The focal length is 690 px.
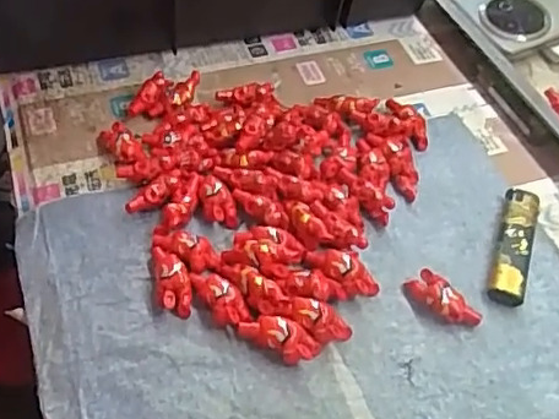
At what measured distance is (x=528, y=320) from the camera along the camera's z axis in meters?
0.39

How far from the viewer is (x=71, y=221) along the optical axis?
39.1cm

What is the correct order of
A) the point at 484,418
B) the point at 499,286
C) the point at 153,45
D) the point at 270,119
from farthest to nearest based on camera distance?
1. the point at 153,45
2. the point at 270,119
3. the point at 499,286
4. the point at 484,418

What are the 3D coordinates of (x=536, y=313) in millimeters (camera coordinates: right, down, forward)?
(142, 57, 391)

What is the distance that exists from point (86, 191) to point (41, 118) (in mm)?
71

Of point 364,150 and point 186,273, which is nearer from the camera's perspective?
point 186,273

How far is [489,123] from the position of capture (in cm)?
48.2

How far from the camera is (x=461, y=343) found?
37.4 cm

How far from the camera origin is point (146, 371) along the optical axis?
342mm

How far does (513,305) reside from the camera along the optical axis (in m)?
0.39

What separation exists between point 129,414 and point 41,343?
0.06 m

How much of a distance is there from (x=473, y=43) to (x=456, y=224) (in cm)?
17.3

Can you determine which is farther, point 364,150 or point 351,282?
point 364,150

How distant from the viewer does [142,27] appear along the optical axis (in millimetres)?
468

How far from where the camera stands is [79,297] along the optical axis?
1.192 ft

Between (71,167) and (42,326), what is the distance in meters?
0.11

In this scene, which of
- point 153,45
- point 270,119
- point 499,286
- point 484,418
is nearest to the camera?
point 484,418

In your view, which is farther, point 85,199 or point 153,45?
point 153,45

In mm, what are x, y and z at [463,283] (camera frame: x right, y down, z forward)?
(105, 42, 399)

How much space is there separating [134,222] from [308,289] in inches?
4.30

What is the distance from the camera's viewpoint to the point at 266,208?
0.40 m

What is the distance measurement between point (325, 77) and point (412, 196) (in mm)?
117

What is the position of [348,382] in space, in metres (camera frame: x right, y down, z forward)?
(0.035, 0.088, 0.353)
